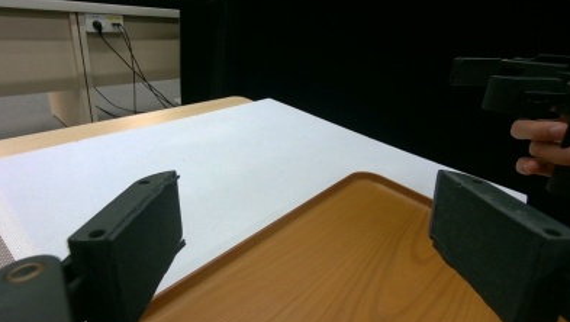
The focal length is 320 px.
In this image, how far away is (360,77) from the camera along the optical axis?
0.833 metres

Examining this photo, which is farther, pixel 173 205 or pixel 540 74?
pixel 540 74

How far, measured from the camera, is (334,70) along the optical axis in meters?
0.878

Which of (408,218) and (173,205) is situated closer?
(173,205)

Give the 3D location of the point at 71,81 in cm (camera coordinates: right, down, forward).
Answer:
(-108.7, -40.4, 158.6)

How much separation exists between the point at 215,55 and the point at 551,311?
1133mm

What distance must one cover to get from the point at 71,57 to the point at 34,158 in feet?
4.830

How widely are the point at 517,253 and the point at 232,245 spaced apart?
260 mm

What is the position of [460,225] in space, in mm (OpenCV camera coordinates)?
(48, 18, 86)

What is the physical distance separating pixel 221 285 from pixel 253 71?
92.2 cm

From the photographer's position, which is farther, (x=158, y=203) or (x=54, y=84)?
(x=54, y=84)

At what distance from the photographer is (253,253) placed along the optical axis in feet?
0.937

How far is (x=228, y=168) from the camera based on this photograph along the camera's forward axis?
0.423 metres

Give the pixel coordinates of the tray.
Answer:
[337,273]

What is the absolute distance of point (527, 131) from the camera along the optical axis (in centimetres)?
28.2

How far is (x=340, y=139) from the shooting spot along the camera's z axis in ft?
1.854

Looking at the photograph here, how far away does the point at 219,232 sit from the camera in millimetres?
311

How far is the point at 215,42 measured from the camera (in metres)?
1.097
